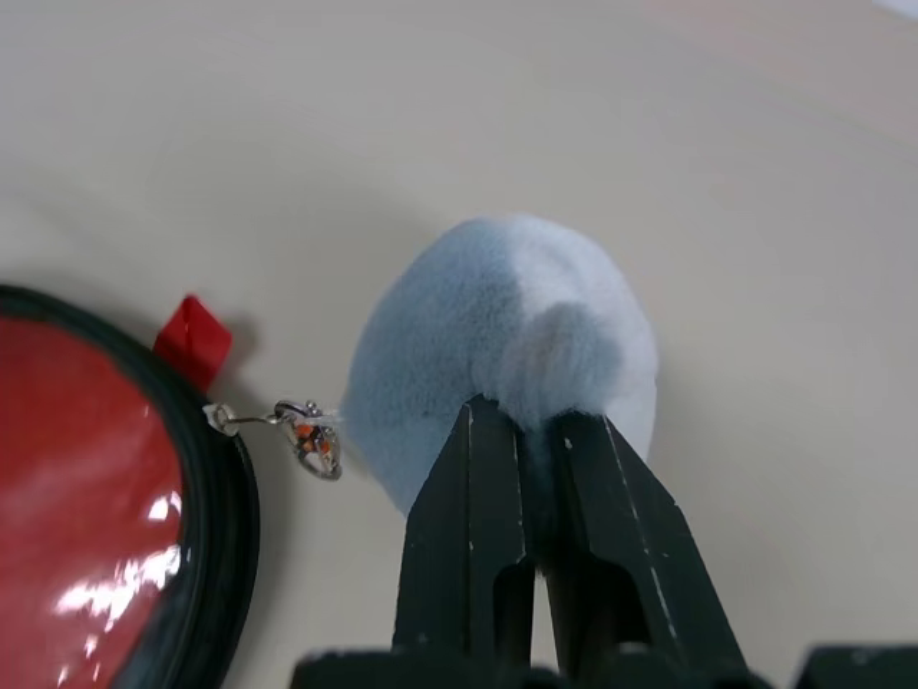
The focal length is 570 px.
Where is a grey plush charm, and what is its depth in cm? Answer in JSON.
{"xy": [514, 312], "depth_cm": 9.4}
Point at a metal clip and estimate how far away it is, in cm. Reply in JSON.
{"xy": [310, 455], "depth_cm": 19.0}
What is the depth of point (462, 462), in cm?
7.2
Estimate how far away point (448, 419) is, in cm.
10.1
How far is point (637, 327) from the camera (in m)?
0.095
